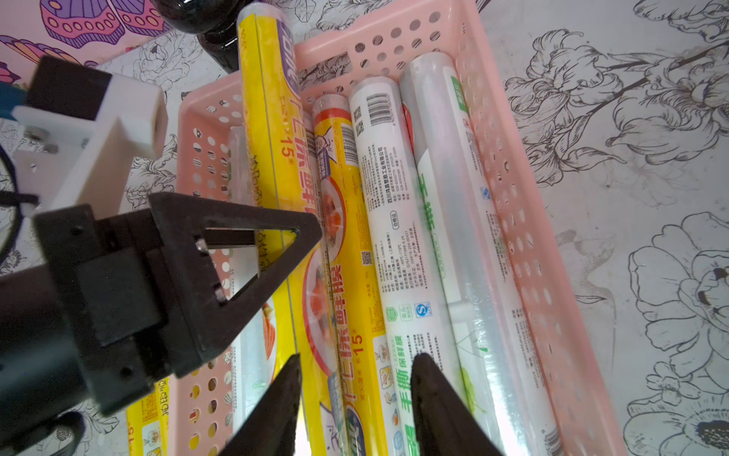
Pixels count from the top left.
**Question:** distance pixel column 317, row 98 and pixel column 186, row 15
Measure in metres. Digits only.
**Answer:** 0.151

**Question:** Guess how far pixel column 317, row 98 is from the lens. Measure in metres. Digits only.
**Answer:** 0.244

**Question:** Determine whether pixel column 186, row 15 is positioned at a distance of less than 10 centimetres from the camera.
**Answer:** Nope.

